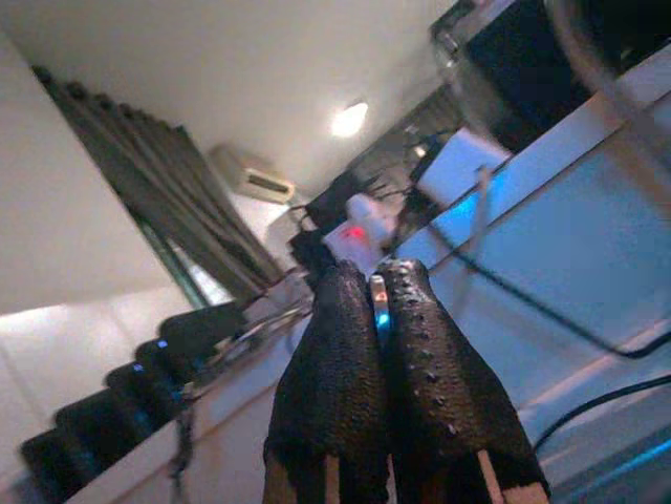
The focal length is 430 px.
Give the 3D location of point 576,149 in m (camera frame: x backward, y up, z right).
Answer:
(-0.368, 0.093, 0.205)

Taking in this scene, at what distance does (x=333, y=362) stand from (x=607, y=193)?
39.3 centimetres

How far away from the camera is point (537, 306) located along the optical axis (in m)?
0.332

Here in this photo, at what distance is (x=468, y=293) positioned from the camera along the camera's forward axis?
40.5 cm

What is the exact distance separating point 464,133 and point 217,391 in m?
0.372

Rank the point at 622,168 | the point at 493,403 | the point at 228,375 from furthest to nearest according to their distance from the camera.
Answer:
1. the point at 228,375
2. the point at 622,168
3. the point at 493,403

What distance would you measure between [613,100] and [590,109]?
0.031 meters

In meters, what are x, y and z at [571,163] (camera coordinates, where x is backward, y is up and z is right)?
(-0.372, 0.082, 0.204)

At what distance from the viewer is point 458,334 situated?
6.9cm

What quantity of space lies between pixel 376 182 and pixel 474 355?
0.439m

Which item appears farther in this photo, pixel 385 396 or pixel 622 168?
pixel 622 168

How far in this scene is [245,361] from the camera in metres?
0.437

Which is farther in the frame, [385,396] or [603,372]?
[603,372]

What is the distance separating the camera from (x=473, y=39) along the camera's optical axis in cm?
51.0

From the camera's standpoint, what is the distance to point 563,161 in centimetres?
37.3

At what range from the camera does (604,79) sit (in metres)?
0.323

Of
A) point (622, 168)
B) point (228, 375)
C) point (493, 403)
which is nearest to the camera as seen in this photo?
point (493, 403)

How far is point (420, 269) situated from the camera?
90 mm

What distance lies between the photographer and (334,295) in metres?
0.078

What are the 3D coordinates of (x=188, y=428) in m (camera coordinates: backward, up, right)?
(-0.416, -0.168, -0.148)

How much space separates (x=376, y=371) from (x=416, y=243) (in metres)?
0.347

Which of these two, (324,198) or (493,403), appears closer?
(493,403)

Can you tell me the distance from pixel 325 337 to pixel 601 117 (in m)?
0.384
